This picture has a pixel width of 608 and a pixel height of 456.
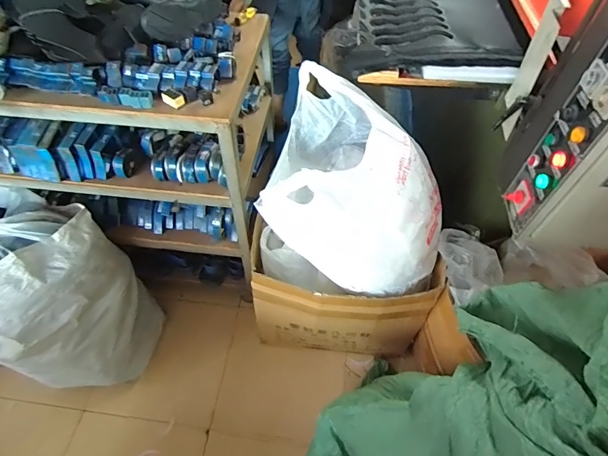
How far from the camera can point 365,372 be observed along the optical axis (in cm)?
148.0

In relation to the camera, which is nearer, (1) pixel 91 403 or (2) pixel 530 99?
(2) pixel 530 99

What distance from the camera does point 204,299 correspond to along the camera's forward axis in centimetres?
158.2

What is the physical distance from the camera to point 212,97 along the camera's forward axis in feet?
3.09

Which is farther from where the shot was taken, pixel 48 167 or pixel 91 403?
pixel 91 403

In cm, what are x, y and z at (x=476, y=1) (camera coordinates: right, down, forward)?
(55.6, -73.0, 119.2)

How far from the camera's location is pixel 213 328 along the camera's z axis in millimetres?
1563

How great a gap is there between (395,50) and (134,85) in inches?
27.82

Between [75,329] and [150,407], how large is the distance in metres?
0.43

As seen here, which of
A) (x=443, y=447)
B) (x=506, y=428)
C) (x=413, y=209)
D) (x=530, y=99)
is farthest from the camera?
(x=413, y=209)

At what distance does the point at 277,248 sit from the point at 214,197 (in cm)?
25.8

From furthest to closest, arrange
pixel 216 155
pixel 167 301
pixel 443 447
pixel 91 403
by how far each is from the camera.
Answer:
pixel 167 301 > pixel 91 403 > pixel 216 155 > pixel 443 447

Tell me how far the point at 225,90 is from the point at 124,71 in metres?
0.25

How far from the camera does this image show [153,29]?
3.144ft

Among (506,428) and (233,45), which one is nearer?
(506,428)

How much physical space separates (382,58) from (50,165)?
100.1cm

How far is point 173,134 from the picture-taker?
123.3 centimetres

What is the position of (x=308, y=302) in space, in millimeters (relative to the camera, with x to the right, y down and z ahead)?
(12, 226, 1116)

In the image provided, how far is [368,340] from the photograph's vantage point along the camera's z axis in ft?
4.46

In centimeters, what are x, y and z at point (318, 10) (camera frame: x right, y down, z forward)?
(7.0, -104.7, 178.3)

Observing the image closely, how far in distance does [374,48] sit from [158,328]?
4.241 ft

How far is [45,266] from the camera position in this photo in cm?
108.4

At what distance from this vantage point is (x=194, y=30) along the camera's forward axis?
105.8 centimetres
